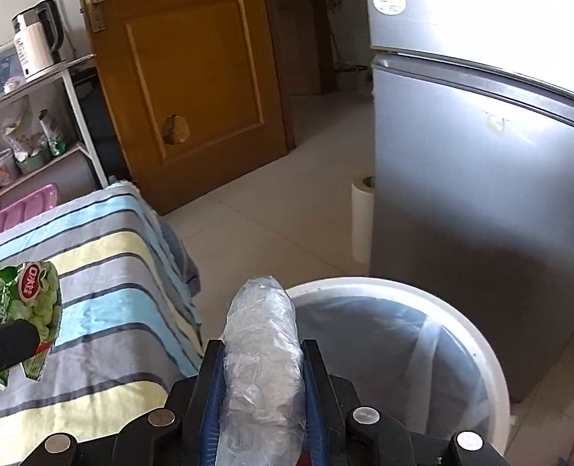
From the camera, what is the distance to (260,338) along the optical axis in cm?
10.6

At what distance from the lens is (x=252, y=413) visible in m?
0.088

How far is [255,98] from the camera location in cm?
147.4

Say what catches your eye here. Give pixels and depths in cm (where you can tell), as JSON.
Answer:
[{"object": "scrunched clear plastic bag", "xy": [261, 383]}, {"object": "bin", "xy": [486, 354], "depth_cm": 23.0}, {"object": "wooden door", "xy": [178, 29], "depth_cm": 110.2}]

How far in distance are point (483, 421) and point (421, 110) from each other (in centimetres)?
45.1

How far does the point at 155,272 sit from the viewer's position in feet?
1.216

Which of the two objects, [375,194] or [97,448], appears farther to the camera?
[375,194]

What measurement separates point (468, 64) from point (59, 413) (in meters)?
0.600

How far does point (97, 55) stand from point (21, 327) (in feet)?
3.878

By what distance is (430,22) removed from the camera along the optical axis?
16.21 inches

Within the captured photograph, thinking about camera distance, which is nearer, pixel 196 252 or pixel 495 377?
pixel 495 377

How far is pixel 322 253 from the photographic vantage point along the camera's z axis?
3.568ft

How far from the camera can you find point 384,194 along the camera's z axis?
0.659 metres

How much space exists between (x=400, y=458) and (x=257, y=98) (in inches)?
61.87

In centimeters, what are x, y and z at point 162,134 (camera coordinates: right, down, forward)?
(-47.5, -39.2, 124.5)

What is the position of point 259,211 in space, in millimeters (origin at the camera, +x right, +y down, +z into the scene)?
(-105, -84, 1327)

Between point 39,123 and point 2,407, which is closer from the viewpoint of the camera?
point 2,407

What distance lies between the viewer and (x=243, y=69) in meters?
1.370
